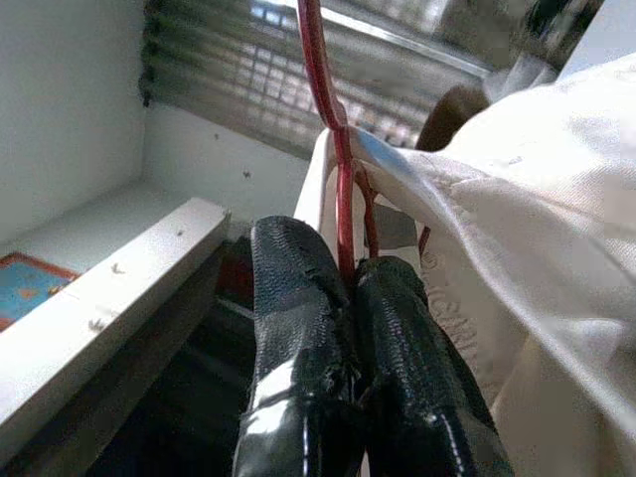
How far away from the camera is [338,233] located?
9.6cm

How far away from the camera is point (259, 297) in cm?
7.2

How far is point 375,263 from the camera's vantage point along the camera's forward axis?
8.2cm

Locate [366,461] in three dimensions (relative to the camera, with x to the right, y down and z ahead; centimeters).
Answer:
(0.7, 3.4, 6.1)

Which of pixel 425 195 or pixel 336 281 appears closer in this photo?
pixel 336 281

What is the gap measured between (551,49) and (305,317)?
1158 mm

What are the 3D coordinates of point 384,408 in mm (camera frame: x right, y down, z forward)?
(10, 26, 60)

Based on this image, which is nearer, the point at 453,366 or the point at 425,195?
the point at 453,366

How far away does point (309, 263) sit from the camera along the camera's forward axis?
72 mm

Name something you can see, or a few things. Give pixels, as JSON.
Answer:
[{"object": "red hanger wire", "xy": [344, 179]}]

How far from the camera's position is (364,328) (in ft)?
0.226

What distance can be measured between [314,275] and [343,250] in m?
0.022

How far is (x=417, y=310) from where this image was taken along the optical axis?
0.068 meters

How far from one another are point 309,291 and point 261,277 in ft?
0.039

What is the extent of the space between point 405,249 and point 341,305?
0.060 metres

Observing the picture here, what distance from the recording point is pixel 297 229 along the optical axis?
8.1 cm

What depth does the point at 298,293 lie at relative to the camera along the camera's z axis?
0.067m
